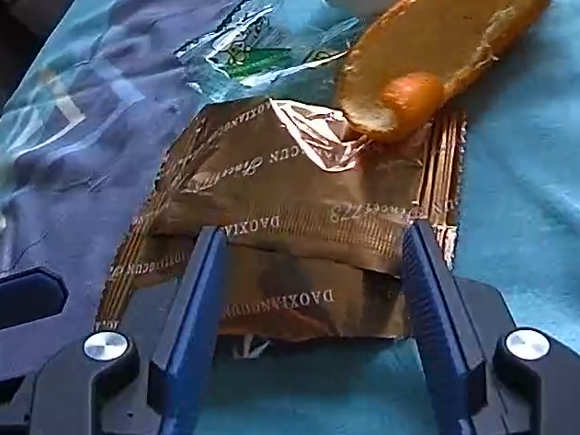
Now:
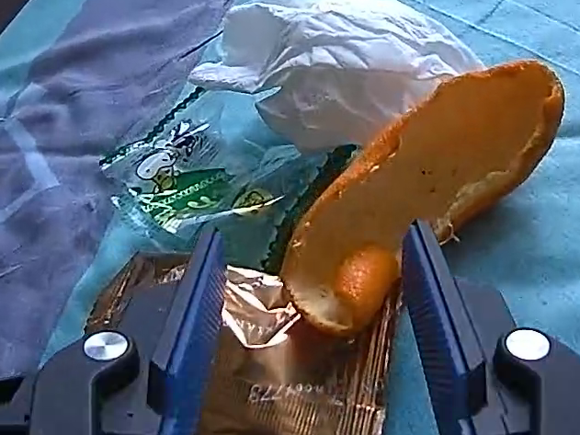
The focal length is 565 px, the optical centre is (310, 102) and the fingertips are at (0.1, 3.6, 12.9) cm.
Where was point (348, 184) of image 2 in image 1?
[390, 16]
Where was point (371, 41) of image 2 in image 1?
out of view
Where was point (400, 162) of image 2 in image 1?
out of view
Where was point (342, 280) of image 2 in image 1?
[392, 92]
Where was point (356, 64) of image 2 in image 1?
out of view
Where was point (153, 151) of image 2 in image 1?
[226, 30]
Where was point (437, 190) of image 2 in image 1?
[474, 22]
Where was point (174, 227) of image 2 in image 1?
[248, 81]
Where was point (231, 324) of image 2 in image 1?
[308, 153]
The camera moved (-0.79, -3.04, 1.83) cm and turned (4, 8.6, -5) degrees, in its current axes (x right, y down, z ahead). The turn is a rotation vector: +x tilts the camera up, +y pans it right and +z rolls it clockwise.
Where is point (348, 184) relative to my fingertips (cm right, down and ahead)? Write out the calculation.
In image 1: (390, 16)
Lens distortion: small
With the camera's turn undone = (390, 16) rotated by (-4, -8.6, 5) degrees = (310, 60)
Parallax in y = 60 − 184 = -124 px
Pixels from centre = 60 − 102 = -42 px
Depth = (focal length × move down − pixels from centre × move ahead) ÷ parallax = (565 × (-3.04) − (-42) × 1.83) ÷ (-124) = (-1717.6 − (-76.86)) ÷ (-124) = -1640.74 ÷ (-124) = 13.2 cm
Right of the camera = (x − centre x) × depth ÷ focal length = (348 − 310) × 13.2 ÷ 565 = 0.9 cm
Down from the camera = (y − centre y) × depth ÷ focal length = (184 − 102) × 13.2 ÷ 565 = 1.9 cm
From the fingertips = (right, down, depth) − fingertips = (0.9, 1.9, 13.2) − (0.1, 3.6, 12.9) = (0.8, -1.7, 0.3) cm
Between the fingers? maybe
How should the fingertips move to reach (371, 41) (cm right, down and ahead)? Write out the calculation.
In image 1: out of view, so can't triangulate
Depth by eye ≈ 16.0 cm
Right of the camera = (x − centre x) × depth ÷ focal length = (371 − 310) × 16.0 ÷ 565 = 1.7 cm
Down from the camera = (y − centre y) × depth ÷ focal length = (41 − 102) × 16.0 ÷ 565 = -1.7 cm
From the fingertips = (right, down, depth) − fingertips = (1.7, -1.7, 16.0) − (0.1, 3.6, 12.9) = (1.6, -5.3, 3.1) cm
Between the fingers? no
